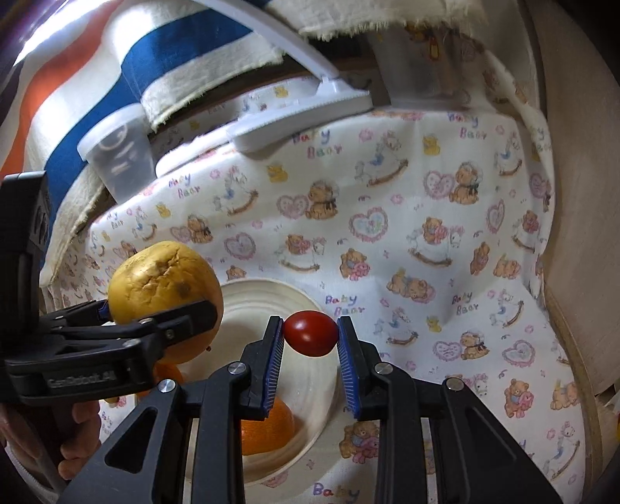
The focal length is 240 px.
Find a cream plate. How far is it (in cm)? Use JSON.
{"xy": [309, 380], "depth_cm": 16.3}
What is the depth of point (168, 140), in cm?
27.5
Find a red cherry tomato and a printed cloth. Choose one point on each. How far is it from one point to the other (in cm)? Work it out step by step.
Red cherry tomato: at (310, 333), depth ≈ 10.7 cm
Printed cloth: at (412, 223), depth ≈ 19.7 cm
Difference in the image plane ≈ 11.3 cm
Depth difference = 19.7 - 10.7 = 9.0 cm
Distance = sqrt(difference in the image plane^2 + depth difference^2) = sqrt(11.3^2 + 9.0^2) = 14.4 cm
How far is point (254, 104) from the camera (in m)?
0.24
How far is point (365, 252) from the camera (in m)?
0.23
